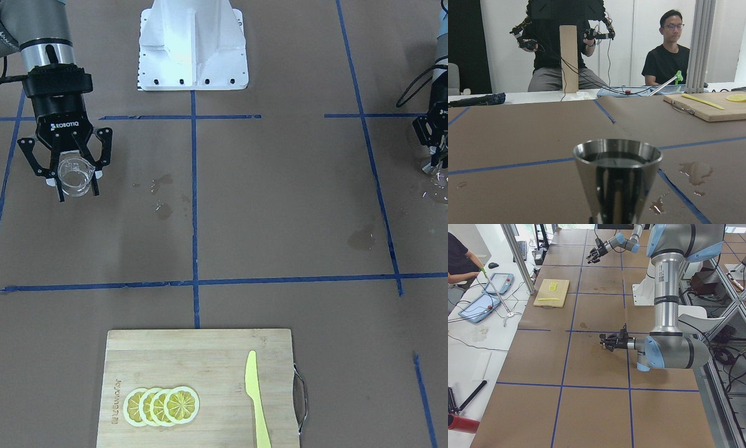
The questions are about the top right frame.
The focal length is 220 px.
- I need to know if pixel (528, 97) is closer than 2000 mm to the camera.
A) Yes
B) No
- A
- The jigger seen at (616, 182) and pixel (563, 196): which one is nearer to the camera?
A) the jigger seen at (616, 182)
B) pixel (563, 196)
- A
- Depth difference? pixel (720, 203) vs. pixel (606, 179).
A) 121 mm
B) 212 mm
- A
- Would you say pixel (501, 118) is behind pixel (680, 170), depth-wise, from the camera's view?
A) Yes
B) No
- A
- does pixel (663, 158) sit further than 850 mm away from the lens
A) No
B) Yes
- A
- If you measured straight from pixel (501, 118) to pixel (663, 158) with a ruler, what would you get?
A) 89 mm
B) 41 mm
C) 431 mm
D) 196 mm
- C
- Judging from the image, how far is pixel (680, 170) from the jigger seen at (616, 182)?
A) 392 mm
B) 230 mm
- B
